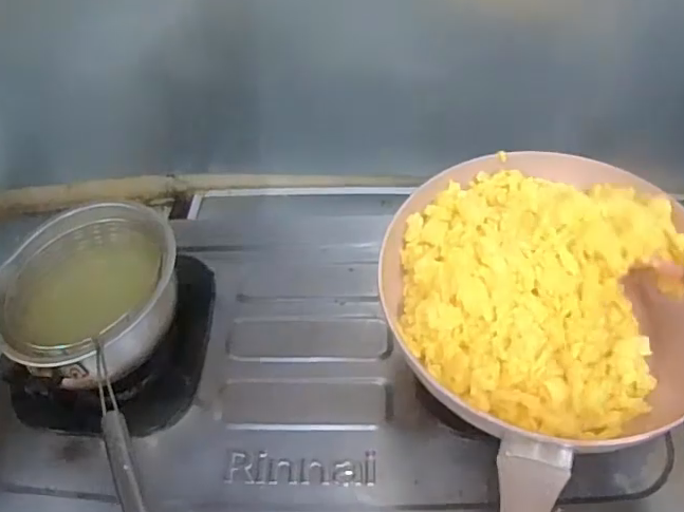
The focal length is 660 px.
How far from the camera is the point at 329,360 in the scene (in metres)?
0.61

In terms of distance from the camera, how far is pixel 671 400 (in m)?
0.48

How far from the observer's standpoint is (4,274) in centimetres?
58.8

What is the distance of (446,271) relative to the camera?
0.54m

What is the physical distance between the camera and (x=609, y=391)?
0.49m

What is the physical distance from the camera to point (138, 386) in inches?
23.98

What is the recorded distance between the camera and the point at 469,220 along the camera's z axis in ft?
1.86

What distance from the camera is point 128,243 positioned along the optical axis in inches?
25.48

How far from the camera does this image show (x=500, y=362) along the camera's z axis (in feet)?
1.62

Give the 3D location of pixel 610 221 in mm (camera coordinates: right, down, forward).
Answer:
(234, -34, 540)
